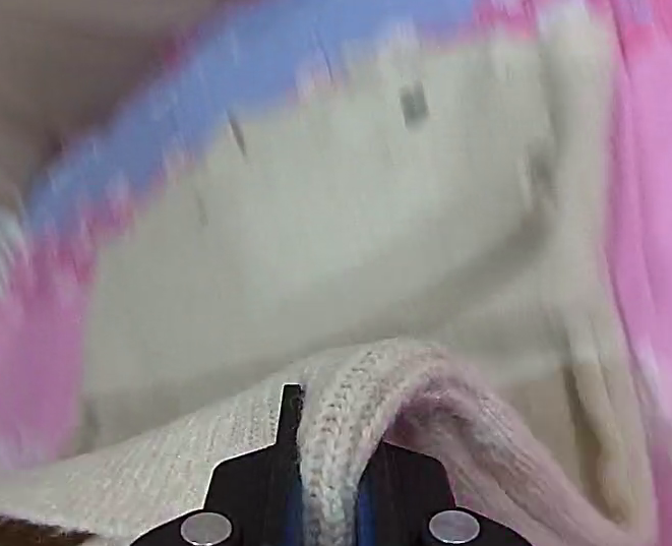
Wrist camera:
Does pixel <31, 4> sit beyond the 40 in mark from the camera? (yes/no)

no

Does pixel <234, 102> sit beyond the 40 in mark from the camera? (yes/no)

no

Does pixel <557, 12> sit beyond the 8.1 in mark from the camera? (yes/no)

yes

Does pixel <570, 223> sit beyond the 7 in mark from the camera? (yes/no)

yes

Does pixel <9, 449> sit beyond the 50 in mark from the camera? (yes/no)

no

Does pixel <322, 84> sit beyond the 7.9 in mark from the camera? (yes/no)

yes

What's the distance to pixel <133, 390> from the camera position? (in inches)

19.5 in

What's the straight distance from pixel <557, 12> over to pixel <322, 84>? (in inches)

8.1 in

